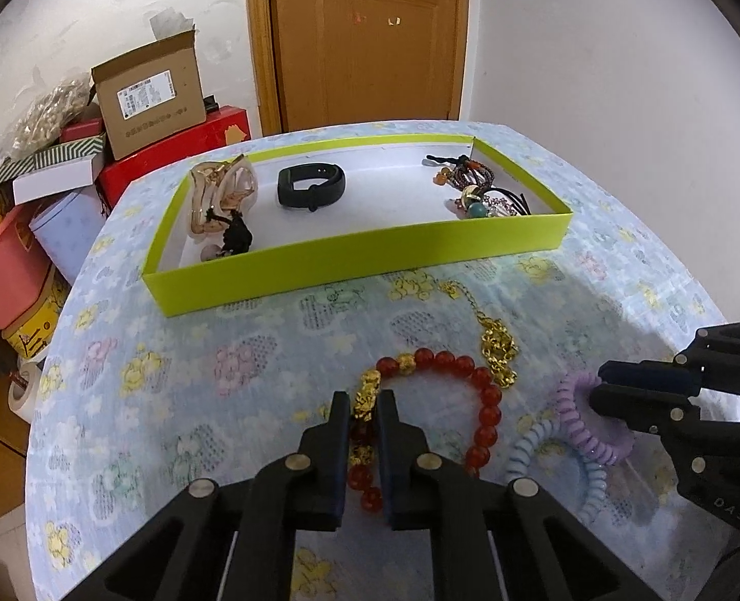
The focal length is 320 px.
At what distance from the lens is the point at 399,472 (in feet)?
0.243

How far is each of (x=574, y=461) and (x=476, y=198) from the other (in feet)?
0.586

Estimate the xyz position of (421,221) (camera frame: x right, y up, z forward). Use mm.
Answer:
(37, 57, 218)

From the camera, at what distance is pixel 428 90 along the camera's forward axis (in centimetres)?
107.2

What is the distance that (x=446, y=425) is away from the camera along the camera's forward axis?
0.121m

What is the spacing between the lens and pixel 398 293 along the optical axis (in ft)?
0.563

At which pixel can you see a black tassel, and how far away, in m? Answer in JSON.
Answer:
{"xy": [236, 237], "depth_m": 0.178}

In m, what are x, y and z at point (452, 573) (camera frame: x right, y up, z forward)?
(0.016, -0.050, 0.041)

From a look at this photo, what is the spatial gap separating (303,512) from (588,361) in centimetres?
15.8

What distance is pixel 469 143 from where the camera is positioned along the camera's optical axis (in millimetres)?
282

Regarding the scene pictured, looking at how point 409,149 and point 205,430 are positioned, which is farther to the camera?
point 409,149

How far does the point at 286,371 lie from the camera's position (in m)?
0.137

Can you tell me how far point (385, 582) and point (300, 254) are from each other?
0.150 metres

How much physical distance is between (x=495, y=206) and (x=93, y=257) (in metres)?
0.348

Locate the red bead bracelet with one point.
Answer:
(484,413)

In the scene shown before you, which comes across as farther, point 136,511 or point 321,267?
point 321,267

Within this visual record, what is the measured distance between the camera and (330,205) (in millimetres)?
232

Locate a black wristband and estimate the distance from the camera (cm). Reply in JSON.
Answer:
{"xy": [311, 187], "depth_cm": 21.4}

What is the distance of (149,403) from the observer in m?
0.121

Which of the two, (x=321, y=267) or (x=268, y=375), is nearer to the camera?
(x=268, y=375)
